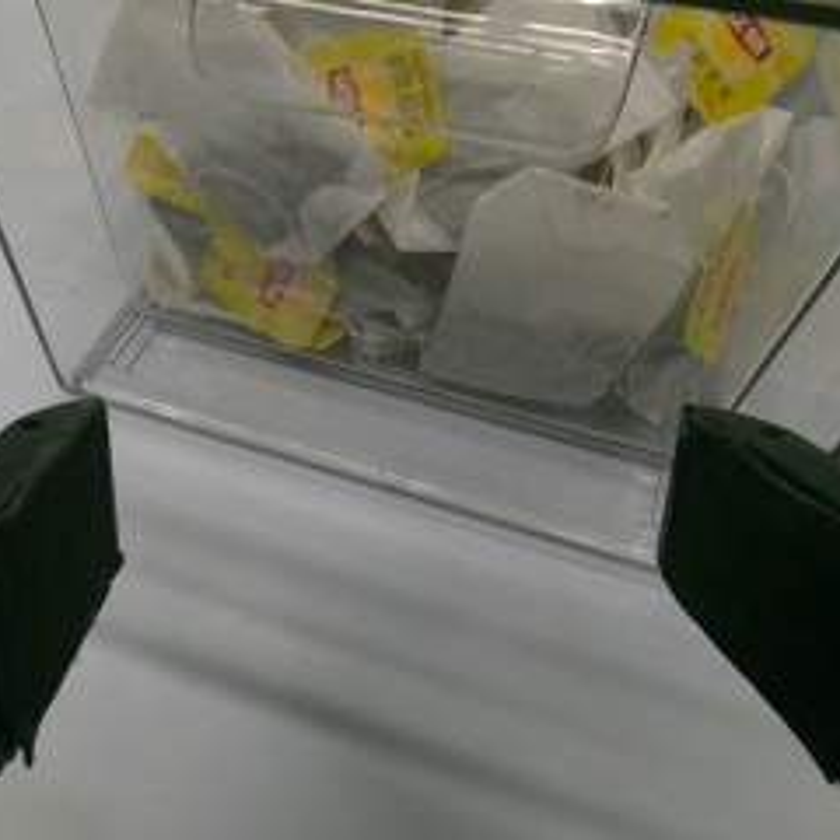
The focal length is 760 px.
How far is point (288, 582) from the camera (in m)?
0.157
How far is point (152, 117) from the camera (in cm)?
15.1
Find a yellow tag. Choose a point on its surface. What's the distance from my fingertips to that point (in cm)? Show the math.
Where the fingertips would meet: pixel (384, 478), depth ≈ 11.2 cm
Yellow tag: pixel (736, 253), depth ≈ 14.2 cm
Ahead = object depth − fingertip depth = 14.2 − 11.2 = 3.0 cm
Right of the fingertips ≈ 6.9 cm
Down from the fingertips ≈ -4.0 cm
Total distance = √(ahead² + right² + down²) = √(3.0² + 6.9² + (-4.0)²) = 8.5 cm
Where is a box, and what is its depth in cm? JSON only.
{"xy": [411, 236], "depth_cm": 15.1}
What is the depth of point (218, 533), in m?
0.164
